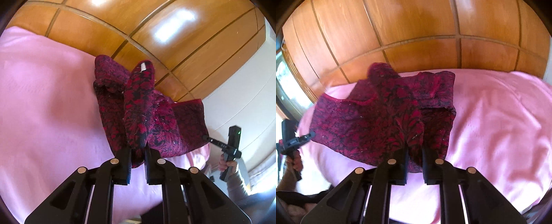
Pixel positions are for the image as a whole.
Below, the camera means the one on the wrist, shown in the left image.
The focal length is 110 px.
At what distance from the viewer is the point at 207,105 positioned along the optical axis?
45.62 inches

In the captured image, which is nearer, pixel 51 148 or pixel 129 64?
pixel 51 148

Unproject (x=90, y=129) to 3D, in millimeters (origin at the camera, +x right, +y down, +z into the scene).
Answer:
(-90, 25, 187)

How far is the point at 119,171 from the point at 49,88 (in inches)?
8.31

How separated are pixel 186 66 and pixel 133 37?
1.477 ft

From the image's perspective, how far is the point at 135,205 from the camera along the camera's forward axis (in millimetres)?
149

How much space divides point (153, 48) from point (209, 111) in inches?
43.04

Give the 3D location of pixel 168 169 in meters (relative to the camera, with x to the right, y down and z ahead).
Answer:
(0.022, 0.039, 0.068)

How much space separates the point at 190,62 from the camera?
637 mm

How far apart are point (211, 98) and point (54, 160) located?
4.943 ft

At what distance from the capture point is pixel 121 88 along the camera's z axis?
23.8 cm

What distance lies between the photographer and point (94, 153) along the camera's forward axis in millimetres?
166

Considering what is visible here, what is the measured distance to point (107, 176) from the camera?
2.38 inches

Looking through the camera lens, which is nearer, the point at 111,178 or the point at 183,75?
the point at 111,178

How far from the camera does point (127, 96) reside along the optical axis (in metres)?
0.131

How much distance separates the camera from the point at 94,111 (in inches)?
8.72

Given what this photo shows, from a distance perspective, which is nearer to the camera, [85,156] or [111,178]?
[111,178]
